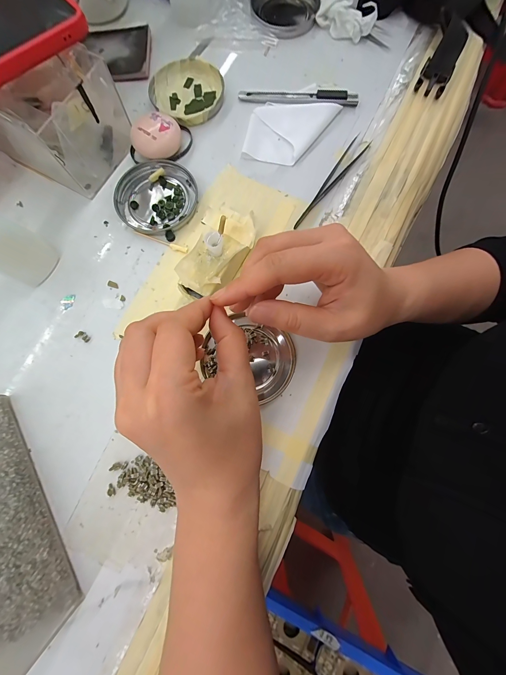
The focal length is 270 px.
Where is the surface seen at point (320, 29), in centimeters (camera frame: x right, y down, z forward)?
(7.9, -35.7, 31.4)

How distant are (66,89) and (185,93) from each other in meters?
0.12

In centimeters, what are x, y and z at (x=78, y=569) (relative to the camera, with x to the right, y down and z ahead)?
(-13.3, 17.7, 20.7)

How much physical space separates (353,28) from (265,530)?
0.51 metres

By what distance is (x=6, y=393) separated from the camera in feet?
0.76

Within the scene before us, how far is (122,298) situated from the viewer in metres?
0.25

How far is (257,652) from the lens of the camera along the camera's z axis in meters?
0.15

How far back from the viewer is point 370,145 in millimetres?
280

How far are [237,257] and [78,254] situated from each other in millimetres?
160

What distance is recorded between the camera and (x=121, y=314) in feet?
0.81

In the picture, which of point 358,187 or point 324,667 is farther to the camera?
point 324,667

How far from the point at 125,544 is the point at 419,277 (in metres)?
0.32

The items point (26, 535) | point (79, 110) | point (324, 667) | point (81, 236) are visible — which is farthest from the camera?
point (324, 667)

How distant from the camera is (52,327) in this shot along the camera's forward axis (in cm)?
24.7

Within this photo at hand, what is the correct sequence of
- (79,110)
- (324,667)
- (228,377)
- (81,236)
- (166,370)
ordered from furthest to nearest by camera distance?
(324,667)
(81,236)
(79,110)
(228,377)
(166,370)

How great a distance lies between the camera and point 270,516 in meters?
0.21

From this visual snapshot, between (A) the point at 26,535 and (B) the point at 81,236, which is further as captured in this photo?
(B) the point at 81,236

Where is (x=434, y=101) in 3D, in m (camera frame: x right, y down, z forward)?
(0.189, -0.246, 0.282)

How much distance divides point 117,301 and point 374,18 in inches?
16.24

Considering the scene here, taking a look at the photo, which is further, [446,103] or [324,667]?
[324,667]

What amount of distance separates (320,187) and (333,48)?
0.614 ft

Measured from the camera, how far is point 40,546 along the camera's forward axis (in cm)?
19.7

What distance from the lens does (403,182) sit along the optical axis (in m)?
0.27
